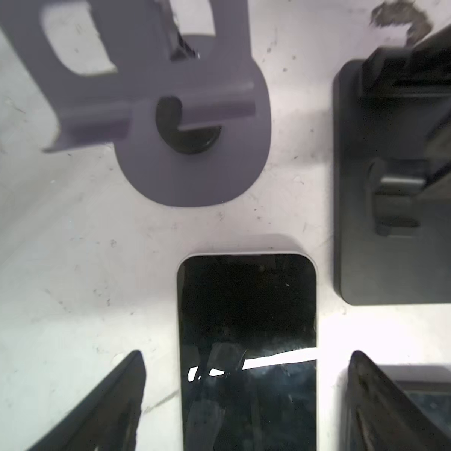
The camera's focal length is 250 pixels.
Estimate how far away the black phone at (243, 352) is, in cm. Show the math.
Actual size ~ 7.2 cm
Edges: (180, 353), (316, 351)
Size in pixels = sqrt((316 - 180)**2 + (353 - 351)**2) = 136 px
Distance = focal length * actual size / size in pixels = 250 * 7.2 / 136 = 13.2 cm
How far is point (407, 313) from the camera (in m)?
0.14
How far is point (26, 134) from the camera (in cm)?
13.3
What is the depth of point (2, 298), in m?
0.14
